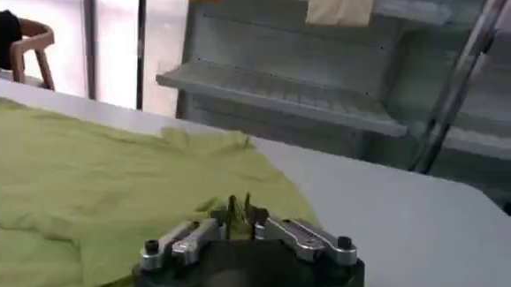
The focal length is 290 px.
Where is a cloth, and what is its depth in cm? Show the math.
Position in the image: (340, 3)
Endpoints: (308, 5), (372, 5)
Size in pixels = 372 - 308 = 64 px
Physical size ≈ 18.7 cm
Distance from the camera = focal length × physical size / size in pixels = 290 × 18.7 / 64 = 84.7 cm
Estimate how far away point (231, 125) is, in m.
1.456
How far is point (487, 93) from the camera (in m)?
1.211
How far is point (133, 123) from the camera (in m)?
0.506
